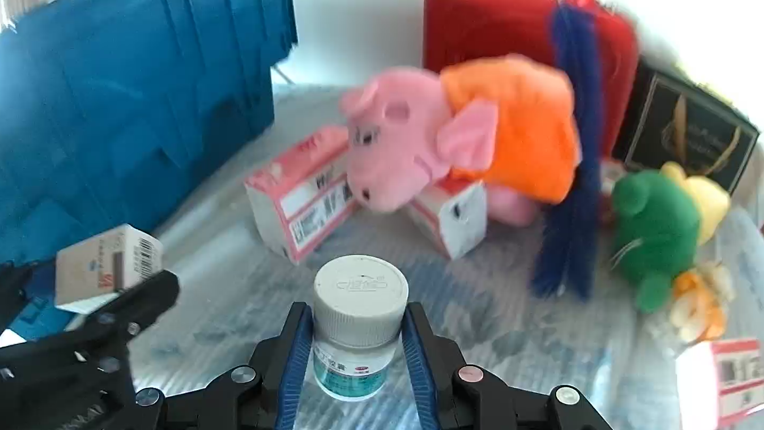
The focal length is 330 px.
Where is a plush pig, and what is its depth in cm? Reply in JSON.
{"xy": [495, 122], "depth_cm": 19.7}
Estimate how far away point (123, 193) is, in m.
0.258
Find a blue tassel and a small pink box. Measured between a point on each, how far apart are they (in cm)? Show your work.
Blue tassel: at (569, 245), depth ≈ 26.0 cm
Small pink box: at (300, 197), depth ≈ 27.5 cm
Offset across the image ≈ 24.9 cm
Depth offset = 27.5 − 26.0 = 1.5 cm
Total distance = √(offset across the image² + depth offset²) = √(24.9² + 1.5²) = 24.9 cm
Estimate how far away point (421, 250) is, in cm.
31.6
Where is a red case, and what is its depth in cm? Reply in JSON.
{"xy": [480, 14], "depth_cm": 31.5}
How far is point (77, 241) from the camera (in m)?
0.218
